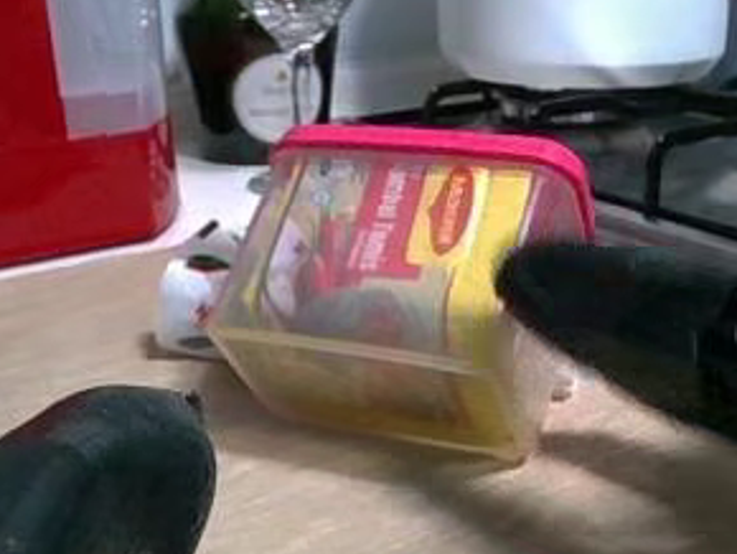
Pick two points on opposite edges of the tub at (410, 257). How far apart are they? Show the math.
Physical size: about 8.4 cm
Edge pixels: (367, 434), (441, 130)
Apparent size = sqrt((441 - 367)^2 + (434 - 130)^2) = 313 px
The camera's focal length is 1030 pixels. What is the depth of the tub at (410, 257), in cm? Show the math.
Depth = focal length * physical size / apparent size = 1030 * 8.4 / 313 = 27.6 cm
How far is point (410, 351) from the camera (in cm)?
24.9
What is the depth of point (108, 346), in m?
0.351
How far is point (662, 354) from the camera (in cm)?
20.6
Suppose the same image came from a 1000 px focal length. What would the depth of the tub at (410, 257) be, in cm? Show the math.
Depth = focal length * physical size / apparent size = 1000 * 8.4 / 313 = 26.8 cm
